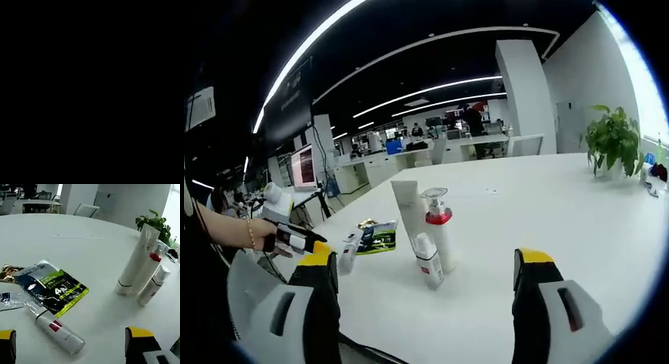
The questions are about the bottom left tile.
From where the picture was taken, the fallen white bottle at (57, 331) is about 0.146m away.
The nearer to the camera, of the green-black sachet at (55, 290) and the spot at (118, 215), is the green-black sachet at (55, 290).
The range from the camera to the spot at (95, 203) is 3.374m.
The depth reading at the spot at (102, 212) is 3.247m.
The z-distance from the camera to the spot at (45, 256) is 0.332m.
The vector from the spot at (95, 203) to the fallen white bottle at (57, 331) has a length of 4.106m.
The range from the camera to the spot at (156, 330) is 0.232m.
